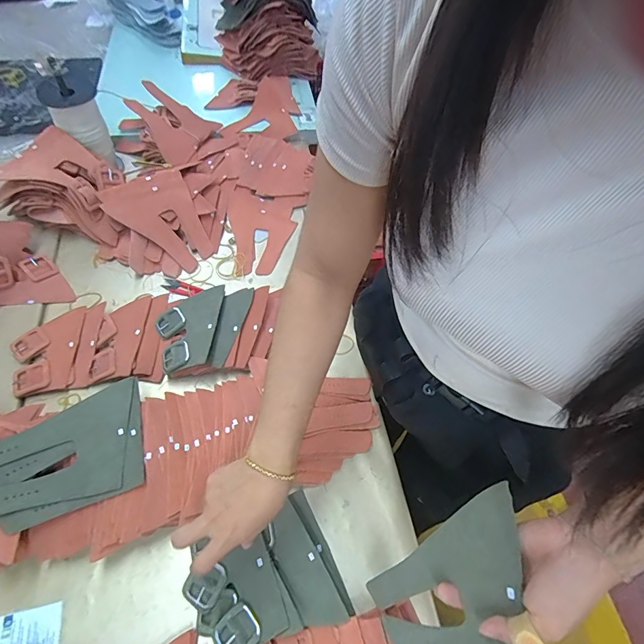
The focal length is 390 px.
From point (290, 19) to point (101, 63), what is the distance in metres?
0.51

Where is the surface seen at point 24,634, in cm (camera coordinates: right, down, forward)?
(-33.4, 35.1, 44.0)

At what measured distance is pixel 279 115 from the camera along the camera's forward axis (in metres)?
0.94

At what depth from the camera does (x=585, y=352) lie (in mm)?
225

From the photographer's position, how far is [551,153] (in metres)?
0.18

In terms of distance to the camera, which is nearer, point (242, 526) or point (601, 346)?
point (601, 346)

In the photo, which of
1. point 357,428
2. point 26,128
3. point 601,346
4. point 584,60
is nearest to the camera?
point 584,60

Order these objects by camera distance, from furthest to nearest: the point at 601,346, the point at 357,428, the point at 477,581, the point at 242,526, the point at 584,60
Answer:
the point at 357,428 > the point at 242,526 > the point at 477,581 > the point at 601,346 > the point at 584,60

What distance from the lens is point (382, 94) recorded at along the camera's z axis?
0.734ft

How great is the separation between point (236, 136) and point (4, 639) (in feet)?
3.02

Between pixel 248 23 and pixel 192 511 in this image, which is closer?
pixel 192 511

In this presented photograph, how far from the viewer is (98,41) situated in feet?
3.79

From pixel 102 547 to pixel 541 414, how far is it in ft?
1.63

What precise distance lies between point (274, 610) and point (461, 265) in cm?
43.3

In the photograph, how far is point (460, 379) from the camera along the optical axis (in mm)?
374

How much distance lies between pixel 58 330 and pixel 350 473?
0.51 meters

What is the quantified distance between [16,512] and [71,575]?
0.340ft

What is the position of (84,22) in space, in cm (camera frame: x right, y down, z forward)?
(-72.1, -91.1, 119.1)

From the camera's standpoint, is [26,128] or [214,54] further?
[214,54]

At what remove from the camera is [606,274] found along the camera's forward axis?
197 mm

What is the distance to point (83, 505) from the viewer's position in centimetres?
46.4

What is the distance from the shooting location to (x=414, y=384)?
44.0 cm

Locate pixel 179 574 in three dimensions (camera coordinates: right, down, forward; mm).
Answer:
(-174, 308, 480)
